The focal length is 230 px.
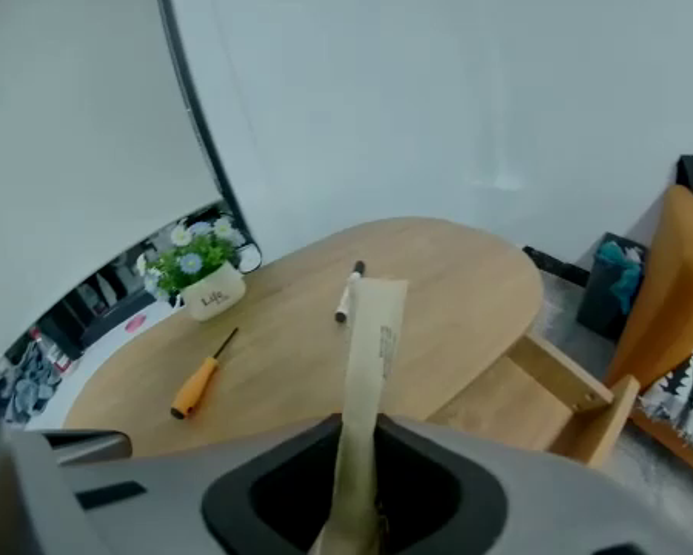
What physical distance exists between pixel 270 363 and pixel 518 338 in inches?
11.99

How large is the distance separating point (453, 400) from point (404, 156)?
814mm

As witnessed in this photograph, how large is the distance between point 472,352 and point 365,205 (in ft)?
2.140

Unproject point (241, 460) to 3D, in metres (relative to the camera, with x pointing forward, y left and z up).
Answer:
(0.058, 0.035, -0.058)

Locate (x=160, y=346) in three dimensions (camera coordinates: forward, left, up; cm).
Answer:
(38.8, 37.7, -12.9)

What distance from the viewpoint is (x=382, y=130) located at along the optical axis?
0.706m

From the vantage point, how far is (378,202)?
80.1 cm

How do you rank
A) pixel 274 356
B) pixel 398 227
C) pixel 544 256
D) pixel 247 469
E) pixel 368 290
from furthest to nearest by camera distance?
pixel 544 256 > pixel 398 227 > pixel 274 356 > pixel 368 290 > pixel 247 469

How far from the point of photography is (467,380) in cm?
19.6

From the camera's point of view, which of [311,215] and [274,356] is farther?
[311,215]

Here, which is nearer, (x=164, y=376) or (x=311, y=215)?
(x=164, y=376)

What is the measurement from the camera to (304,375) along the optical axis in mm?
255

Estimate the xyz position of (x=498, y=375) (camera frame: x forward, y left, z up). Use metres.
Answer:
(0.285, -0.225, -0.141)

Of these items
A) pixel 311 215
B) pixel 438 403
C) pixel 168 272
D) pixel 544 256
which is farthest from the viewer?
pixel 544 256

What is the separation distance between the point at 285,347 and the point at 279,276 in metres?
0.214

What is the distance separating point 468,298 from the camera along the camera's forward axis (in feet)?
0.949

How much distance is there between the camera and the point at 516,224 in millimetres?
928

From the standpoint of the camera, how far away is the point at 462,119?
0.829 meters

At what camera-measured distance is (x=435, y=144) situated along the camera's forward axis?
2.691ft

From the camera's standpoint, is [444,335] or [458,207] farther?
[458,207]

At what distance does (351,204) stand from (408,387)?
65.4cm

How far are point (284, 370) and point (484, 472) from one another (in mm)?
257

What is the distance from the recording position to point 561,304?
0.726 metres
